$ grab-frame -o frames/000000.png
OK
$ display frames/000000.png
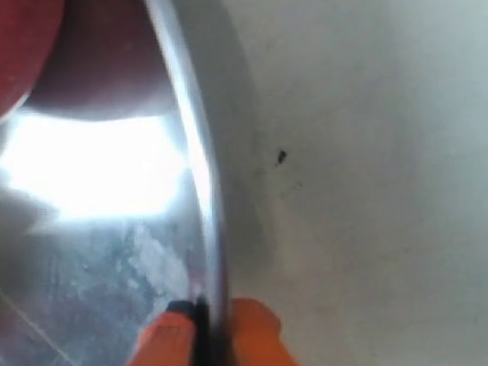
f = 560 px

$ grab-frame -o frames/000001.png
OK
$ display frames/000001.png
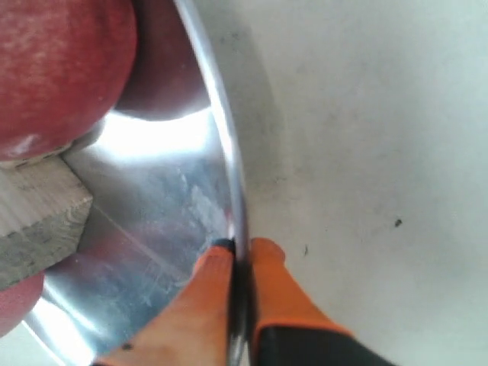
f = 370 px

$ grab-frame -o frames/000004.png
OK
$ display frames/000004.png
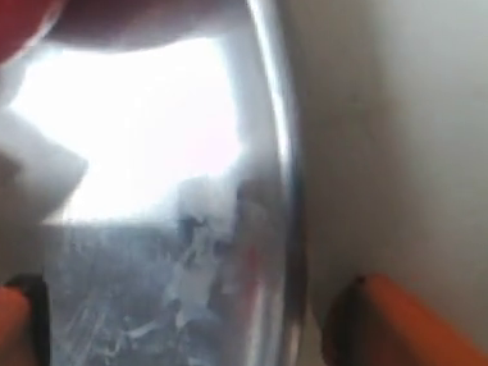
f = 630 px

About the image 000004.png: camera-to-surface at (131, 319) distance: 15.6 cm
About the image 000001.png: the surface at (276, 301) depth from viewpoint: 8.1 cm
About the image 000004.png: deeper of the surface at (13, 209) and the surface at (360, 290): the surface at (13, 209)
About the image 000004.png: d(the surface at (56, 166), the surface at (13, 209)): 2.3 cm
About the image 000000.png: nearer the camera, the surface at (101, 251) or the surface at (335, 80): the surface at (335, 80)
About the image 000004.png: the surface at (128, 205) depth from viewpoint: 14.8 cm
